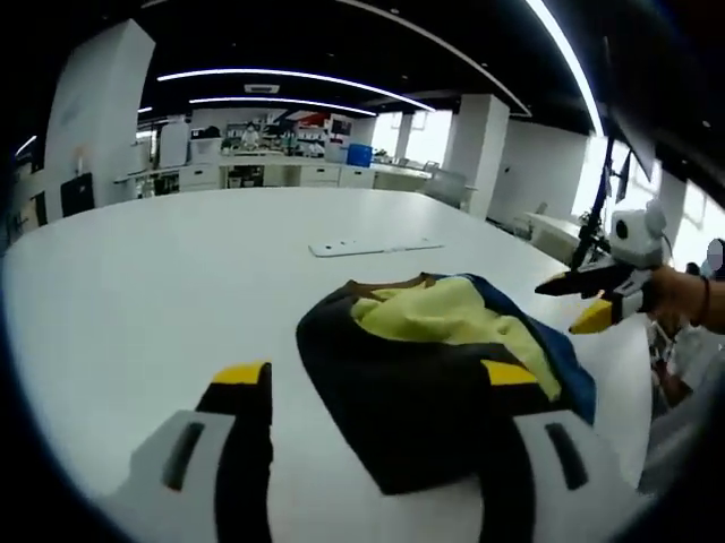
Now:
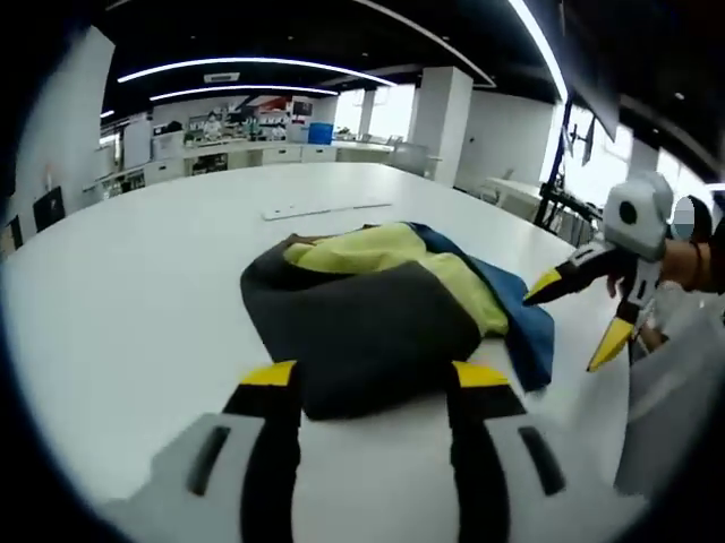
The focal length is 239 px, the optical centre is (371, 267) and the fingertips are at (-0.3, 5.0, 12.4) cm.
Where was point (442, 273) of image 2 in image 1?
[509, 342]
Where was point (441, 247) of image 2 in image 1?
[502, 307]
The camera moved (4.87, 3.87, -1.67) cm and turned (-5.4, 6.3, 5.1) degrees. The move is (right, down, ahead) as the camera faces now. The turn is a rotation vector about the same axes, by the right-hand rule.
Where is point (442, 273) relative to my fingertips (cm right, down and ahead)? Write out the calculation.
Match in image 1: (509, 342)
Lens distortion: too large to triangulate
Depth ~ 18.0 cm
Right of the camera ~ 5.5 cm
Down from the camera ~ 0.5 cm
From the fingertips = (right, down, depth) - fingertips = (5.5, 0.5, 18.0) - (-0.3, 5.0, 12.4) = (5.8, -4.5, 5.6) cm
Would the fingertips close on that exact spot? no
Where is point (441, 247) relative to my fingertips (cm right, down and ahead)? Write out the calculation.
Match in image 1: (502, 307)
Lens distortion: too large to triangulate
Depth ~ 32.5 cm
Right of the camera ~ 9.8 cm
Down from the camera ~ -2.8 cm
From the fingertips = (right, down, depth) - fingertips = (9.8, -2.8, 32.5) - (-0.3, 5.0, 12.4) = (10.1, -7.8, 20.1) cm
Would the fingertips close on that exact spot? no
